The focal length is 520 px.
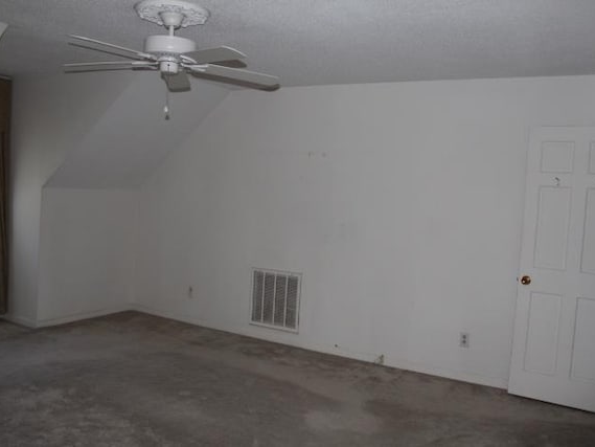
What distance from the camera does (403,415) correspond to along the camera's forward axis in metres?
3.52

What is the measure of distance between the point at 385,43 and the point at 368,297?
219cm

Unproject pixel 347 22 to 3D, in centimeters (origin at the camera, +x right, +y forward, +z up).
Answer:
(28, 289, 111)

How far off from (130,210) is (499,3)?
14.9ft

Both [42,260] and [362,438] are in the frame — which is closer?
[362,438]

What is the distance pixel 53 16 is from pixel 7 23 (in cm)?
42

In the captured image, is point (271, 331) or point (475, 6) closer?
point (475, 6)

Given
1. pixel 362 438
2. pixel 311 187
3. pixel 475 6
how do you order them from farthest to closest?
pixel 311 187 → pixel 362 438 → pixel 475 6

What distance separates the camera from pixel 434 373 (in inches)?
169

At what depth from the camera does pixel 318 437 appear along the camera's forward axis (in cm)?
319

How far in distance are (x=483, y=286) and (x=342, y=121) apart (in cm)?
184

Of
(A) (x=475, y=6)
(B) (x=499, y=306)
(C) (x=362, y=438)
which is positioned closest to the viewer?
(A) (x=475, y=6)

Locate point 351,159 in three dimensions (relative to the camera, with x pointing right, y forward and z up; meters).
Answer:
(0.48, 4.62, 0.56)

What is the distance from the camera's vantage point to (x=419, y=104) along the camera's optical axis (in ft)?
14.2

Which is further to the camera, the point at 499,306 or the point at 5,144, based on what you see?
the point at 5,144

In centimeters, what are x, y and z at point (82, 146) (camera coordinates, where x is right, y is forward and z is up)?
(-195, 478, 70)

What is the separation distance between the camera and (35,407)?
340 centimetres

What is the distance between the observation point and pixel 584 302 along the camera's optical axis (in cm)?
372

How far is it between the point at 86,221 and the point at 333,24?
3627 millimetres

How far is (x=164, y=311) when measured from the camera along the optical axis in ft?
18.9

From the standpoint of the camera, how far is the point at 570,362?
12.3 feet

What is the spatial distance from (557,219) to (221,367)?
2.83 m

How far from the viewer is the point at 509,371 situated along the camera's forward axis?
398 cm
